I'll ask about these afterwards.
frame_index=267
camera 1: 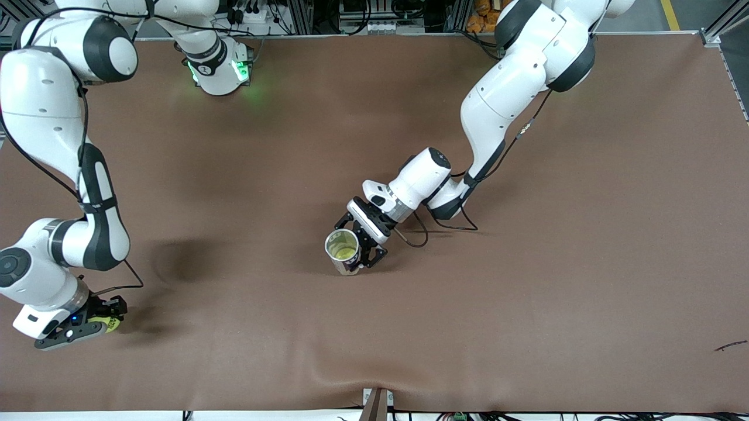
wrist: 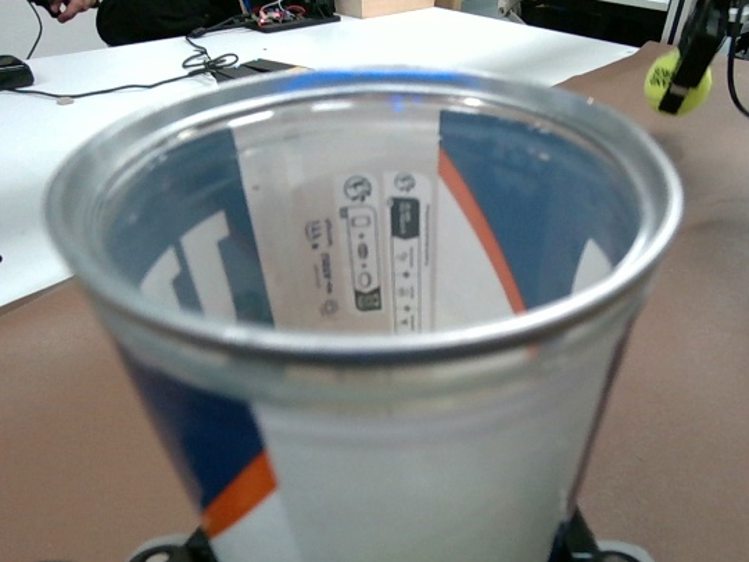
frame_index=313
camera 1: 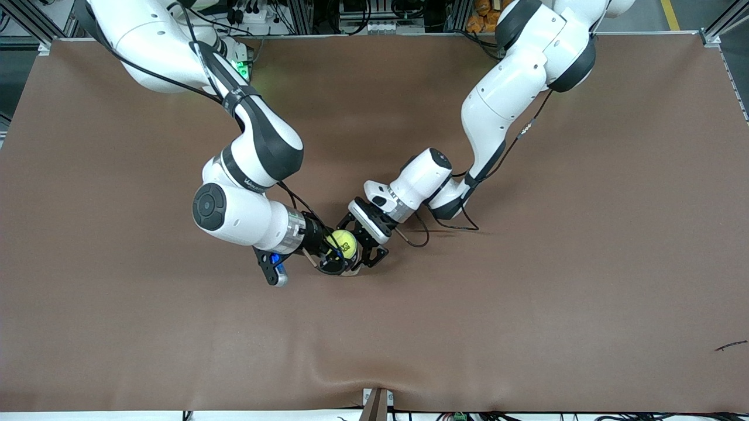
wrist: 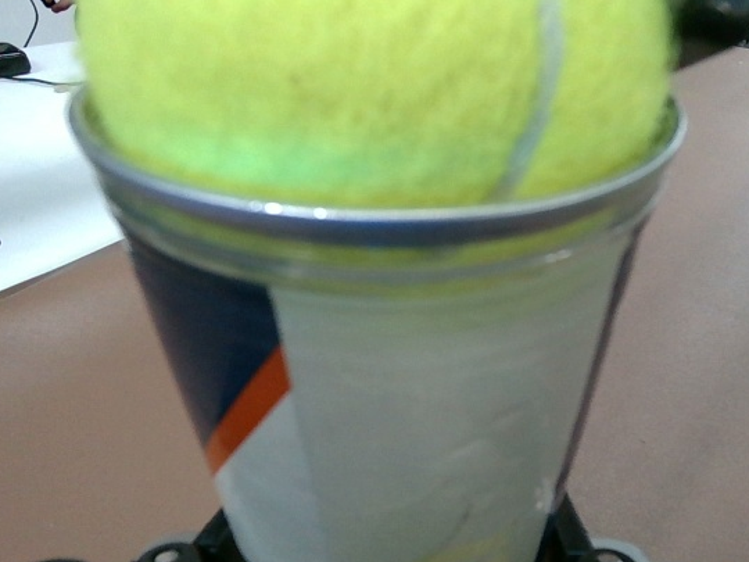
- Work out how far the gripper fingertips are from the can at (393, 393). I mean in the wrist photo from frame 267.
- 10.8 cm
